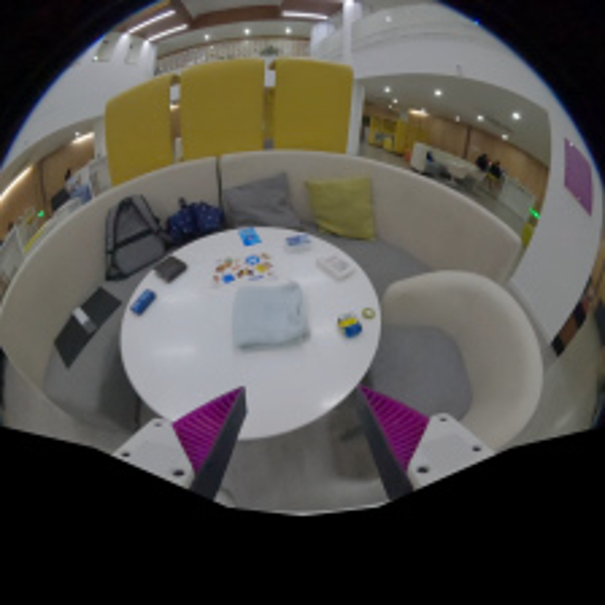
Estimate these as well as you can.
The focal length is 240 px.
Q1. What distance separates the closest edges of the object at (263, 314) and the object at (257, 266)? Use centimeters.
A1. 5 centimeters.

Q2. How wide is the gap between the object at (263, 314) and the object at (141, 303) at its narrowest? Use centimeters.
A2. 27 centimeters.

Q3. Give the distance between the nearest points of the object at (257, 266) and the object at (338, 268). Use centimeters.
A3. 14 centimeters.

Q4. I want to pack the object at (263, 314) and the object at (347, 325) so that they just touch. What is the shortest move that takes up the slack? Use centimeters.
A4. 9 centimeters.

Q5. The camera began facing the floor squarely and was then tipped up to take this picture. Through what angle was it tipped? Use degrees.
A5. 44 deg.

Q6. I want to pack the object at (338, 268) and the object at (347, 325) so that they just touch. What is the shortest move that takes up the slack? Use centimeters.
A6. 16 centimeters.

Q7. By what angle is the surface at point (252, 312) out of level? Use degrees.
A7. 4 deg.

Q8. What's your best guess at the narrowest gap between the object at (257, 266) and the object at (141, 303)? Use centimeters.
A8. 20 centimeters.

